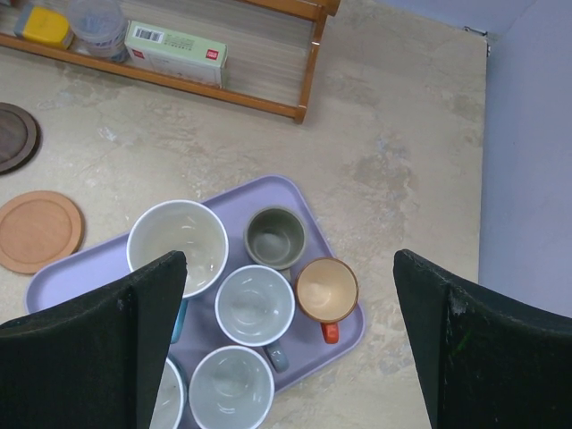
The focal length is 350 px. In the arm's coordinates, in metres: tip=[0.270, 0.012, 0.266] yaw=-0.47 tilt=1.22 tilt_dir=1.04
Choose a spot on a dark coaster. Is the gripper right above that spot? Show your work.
Dark coaster: pixel (19, 129)
Spot straight below the gripper: (256, 303)
Gap right in the picture ≈ -0.275 m
Gap up in the picture ≈ 0.189 m
Picture right, in the arm's axes = (cos(yaw), sin(yaw)) = (cos(-0.47), sin(-0.47)) = (0.892, -0.453)
Picture up, in the arm's axes = (-sin(yaw), cos(yaw)) = (0.453, 0.892)
Move = gap right * picture right + gap up * picture up = -0.275 * (0.892, -0.453) + 0.189 * (0.453, 0.892) = (-0.160, 0.293) m
Goal = tip + move = (0.270, 0.012) + (-0.160, 0.293) = (0.110, 0.305) m
Distance to move = sqrt((-0.160)^2 + 0.293^2) = 0.334 m
Lined up (within 0.02 m)? 0.334 >= 0.02, so no
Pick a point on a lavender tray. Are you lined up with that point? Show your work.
Lavender tray: pixel (100, 264)
Spot straight below the gripper: (256, 303)
Gap right in the picture ≈ -0.167 m
Gap up in the picture ≈ 0.040 m
Picture right, in the arm's axes = (cos(yaw), sin(yaw)) = (cos(-0.47), sin(-0.47)) = (0.892, -0.453)
Picture up, in the arm's axes = (-sin(yaw), cos(yaw)) = (0.453, 0.892)
Move = gap right * picture right + gap up * picture up = -0.167 * (0.892, -0.453) + 0.040 * (0.453, 0.892) = (-0.131, 0.111) m
Goal = tip + move = (0.270, 0.012) + (-0.131, 0.111) = (0.139, 0.123) m
Distance to move = sqrt((-0.131)^2 + 0.111^2) = 0.172 m
Lined up (within 0.02 m)? 0.172 >= 0.02, so no
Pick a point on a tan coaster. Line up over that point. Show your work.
Tan coaster: pixel (40, 221)
Spot straight below the gripper: (256, 303)
Gap right in the picture ≈ -0.234 m
Gap up in the picture ≈ 0.082 m
Picture right, in the arm's axes = (cos(yaw), sin(yaw)) = (cos(-0.47), sin(-0.47)) = (0.892, -0.453)
Picture up, in the arm's axes = (-sin(yaw), cos(yaw)) = (0.453, 0.892)
Move = gap right * picture right + gap up * picture up = -0.234 * (0.892, -0.453) + 0.082 * (0.453, 0.892) = (-0.172, 0.179) m
Goal = tip + move = (0.270, 0.012) + (-0.172, 0.179) = (0.098, 0.191) m
Distance to move = sqrt((-0.172)^2 + 0.179^2) = 0.248 m
Lined up already (within 0.02 m)? 0.248 >= 0.02, so no
